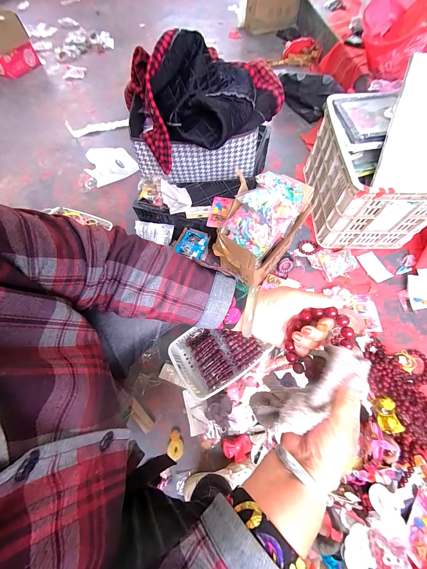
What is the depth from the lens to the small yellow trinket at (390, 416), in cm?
59.8
